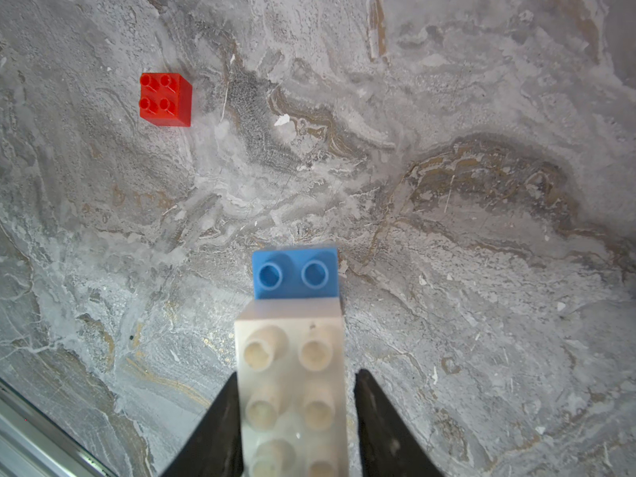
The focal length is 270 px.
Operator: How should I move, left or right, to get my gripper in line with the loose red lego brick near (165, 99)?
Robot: left
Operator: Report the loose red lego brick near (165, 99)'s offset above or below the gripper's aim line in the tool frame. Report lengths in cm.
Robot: up: 8.3
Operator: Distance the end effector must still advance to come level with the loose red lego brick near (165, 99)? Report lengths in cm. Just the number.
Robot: 15.9
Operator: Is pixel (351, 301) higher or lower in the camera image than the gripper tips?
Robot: higher
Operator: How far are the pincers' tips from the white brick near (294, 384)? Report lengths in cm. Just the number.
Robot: 2.2
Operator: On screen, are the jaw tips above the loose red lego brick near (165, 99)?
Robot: no
